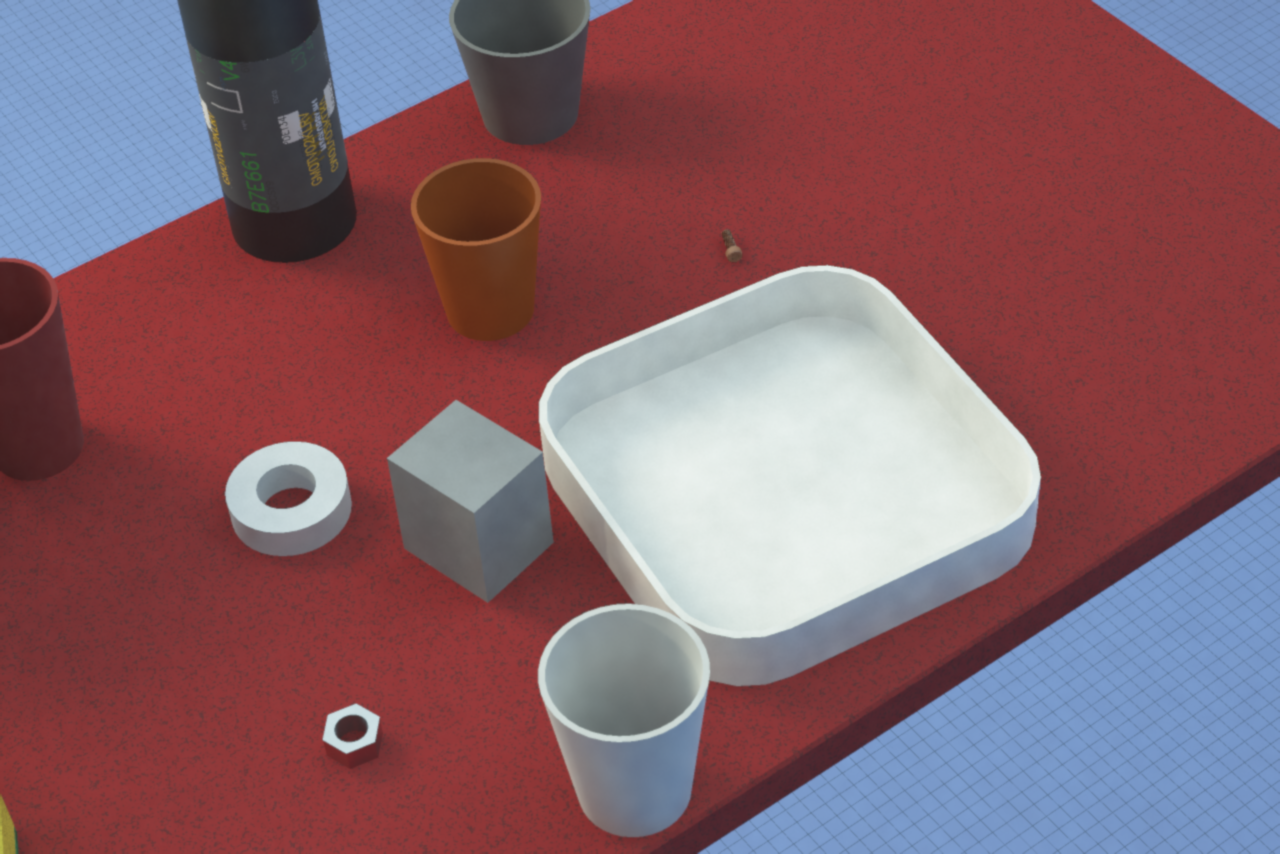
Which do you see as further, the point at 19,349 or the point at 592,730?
the point at 19,349

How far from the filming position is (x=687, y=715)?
42.26 inches

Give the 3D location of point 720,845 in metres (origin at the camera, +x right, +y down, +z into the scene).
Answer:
(0.075, 0.387, 2.229)

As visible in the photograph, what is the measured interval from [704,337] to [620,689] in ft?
0.867

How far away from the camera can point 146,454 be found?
1.328 meters

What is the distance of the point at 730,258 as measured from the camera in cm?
140.5

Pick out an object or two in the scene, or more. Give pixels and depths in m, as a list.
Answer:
- nut [346, 725]: 1.188 m

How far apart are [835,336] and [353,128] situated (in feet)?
5.574

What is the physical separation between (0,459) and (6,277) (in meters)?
0.101

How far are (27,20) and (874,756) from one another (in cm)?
158.1

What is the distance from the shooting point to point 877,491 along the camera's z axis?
4.193 ft

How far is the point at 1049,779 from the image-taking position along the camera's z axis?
7.414 ft

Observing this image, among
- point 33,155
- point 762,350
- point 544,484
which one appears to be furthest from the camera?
point 33,155

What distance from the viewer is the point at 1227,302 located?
4.481ft

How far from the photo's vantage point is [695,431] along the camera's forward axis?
1.314 metres

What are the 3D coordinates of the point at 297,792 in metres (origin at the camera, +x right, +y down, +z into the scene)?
(-0.166, 0.177, 1.169)

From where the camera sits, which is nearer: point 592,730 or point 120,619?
point 592,730

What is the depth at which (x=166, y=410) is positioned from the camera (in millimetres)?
1350
